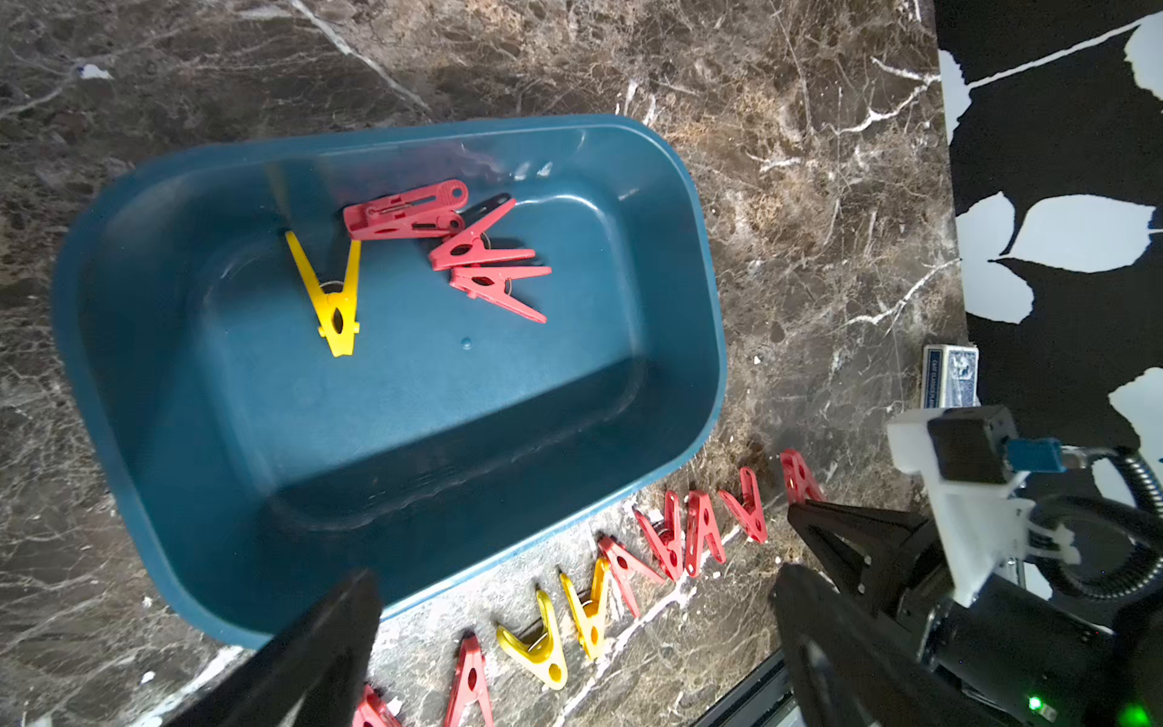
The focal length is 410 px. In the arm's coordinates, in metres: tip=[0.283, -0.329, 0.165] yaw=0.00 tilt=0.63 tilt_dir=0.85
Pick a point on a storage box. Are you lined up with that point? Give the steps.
Storage box: at (189, 504)
Where the gripper would land if it went straight down: (458, 449)
Gap right in the picture: about -0.101 m
Gap up in the picture: about 0.000 m
Picture right, in the arm's axes = (cos(yaw), sin(yaw)) = (cos(0.00), sin(0.00)) = (1.000, 0.000)
Picture up, in the arm's axes = (-sin(yaw), cos(yaw)) = (0.000, 1.000)
Move = gap right * picture right + gap up * picture up = -0.101 * (1.000, 0.000) + 0.000 * (0.000, 1.000) = (-0.101, 0.000) m
Target = tip + move = (0.283, -0.329) + (-0.101, 0.000) = (0.182, -0.329) m
Length of the move = sqrt((-0.101)^2 + 0.000^2) = 0.101 m
Lined up (within 0.02 m)? 0.101 >= 0.02, so no
